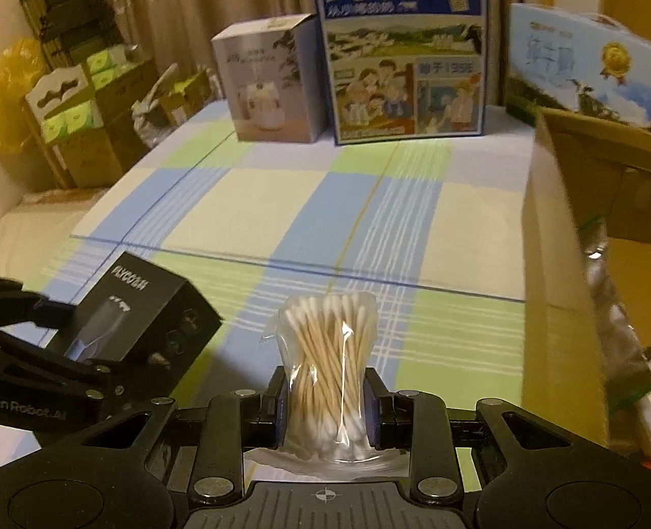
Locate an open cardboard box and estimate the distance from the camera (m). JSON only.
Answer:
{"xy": [576, 259], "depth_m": 0.153}

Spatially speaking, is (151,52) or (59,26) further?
(151,52)

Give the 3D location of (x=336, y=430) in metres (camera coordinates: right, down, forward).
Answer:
(0.004, 0.056, 0.121)

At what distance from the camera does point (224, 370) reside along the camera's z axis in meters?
0.287

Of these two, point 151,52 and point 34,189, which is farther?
point 151,52

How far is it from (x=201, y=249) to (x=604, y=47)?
1.858 feet

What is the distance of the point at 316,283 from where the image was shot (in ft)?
1.128

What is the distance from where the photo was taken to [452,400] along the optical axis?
0.803 feet

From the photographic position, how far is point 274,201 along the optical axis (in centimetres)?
45.0

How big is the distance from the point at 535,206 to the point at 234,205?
0.335 metres

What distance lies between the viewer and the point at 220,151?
22.74 inches

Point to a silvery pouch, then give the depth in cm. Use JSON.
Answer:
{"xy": [617, 326], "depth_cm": 16.7}

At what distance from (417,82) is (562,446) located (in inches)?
19.47

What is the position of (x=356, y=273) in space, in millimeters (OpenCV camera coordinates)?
(28, 8, 346)

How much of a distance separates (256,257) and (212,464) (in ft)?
1.073

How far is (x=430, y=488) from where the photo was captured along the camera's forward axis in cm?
5.5

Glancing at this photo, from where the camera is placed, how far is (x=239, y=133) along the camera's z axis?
1.890ft

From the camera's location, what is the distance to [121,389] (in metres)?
0.151

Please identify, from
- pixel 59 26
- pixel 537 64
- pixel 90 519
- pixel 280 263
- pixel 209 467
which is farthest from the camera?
pixel 59 26
